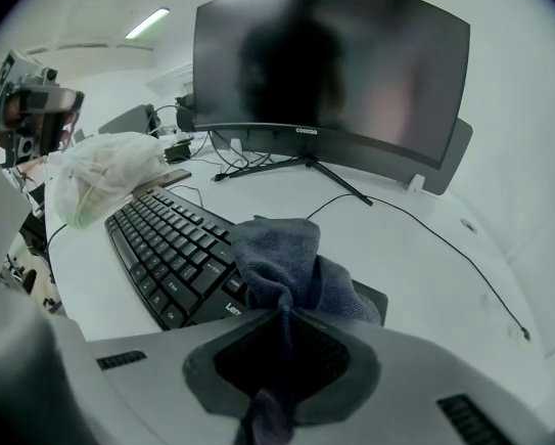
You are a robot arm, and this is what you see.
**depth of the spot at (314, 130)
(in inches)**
Around 11.3 in.

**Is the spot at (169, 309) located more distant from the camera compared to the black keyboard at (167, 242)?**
No.

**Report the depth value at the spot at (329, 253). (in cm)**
Around 18.6 cm.

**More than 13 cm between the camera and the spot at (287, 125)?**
Yes.

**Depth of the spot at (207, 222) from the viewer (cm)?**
Around 19.5 cm.

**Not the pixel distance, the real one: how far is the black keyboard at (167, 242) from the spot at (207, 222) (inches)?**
Around 2.3 in.

